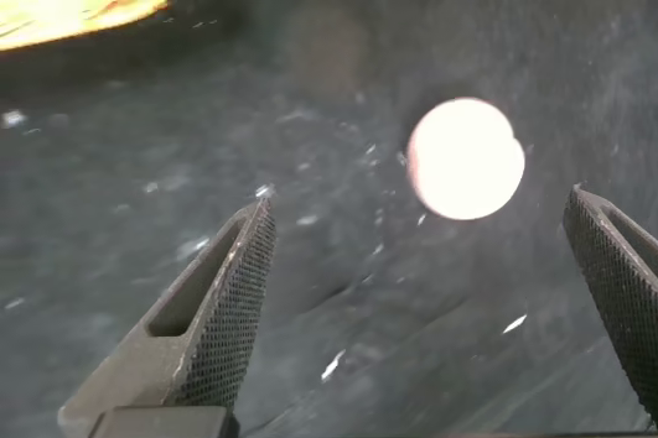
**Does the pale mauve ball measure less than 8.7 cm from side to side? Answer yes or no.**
Yes.

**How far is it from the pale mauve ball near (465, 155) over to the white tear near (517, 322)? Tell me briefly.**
Just about 15.3 cm.

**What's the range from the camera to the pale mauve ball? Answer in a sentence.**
It's 22.9 cm away.

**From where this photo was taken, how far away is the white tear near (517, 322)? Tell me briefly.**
Roughly 31.1 cm from the viewpoint.

